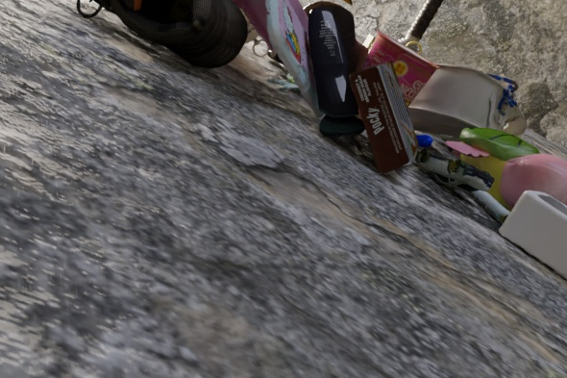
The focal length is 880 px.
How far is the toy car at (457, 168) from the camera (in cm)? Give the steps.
Edges: (415, 157), (490, 187)
True span: about 9.2 cm
Span in pixels = sqrt((490 - 415)^2 + (187 - 157)^2) = 81 px
Depth = focal length * true span / span in pixels = 880 * 9.2 / 81 = 100.0 cm
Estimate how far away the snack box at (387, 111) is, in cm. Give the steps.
Edges: (367, 67), (401, 168)
True span: about 11.3 cm
Span in pixels = sqrt((401 - 367)^2 + (168 - 67)^2) = 107 px
Depth = focal length * true span / span in pixels = 880 * 11.3 / 107 = 92.9 cm
